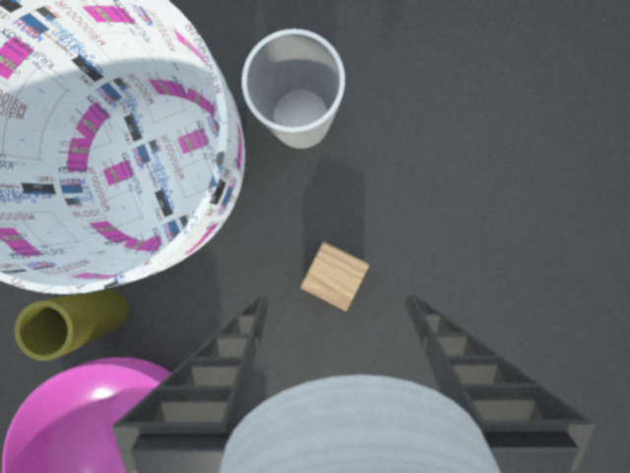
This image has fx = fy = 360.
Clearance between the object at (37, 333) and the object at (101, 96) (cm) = 2.1
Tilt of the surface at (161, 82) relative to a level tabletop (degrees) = 67
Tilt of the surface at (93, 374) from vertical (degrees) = 40
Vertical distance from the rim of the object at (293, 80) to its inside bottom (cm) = 6.2
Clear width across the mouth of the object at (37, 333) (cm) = 3.0
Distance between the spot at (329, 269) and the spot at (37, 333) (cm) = 19.4
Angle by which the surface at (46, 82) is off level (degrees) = 79
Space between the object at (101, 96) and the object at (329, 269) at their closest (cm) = 6.4
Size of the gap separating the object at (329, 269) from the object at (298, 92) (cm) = 6.9
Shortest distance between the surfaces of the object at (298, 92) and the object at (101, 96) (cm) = 0.7
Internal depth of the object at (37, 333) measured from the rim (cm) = 6.1
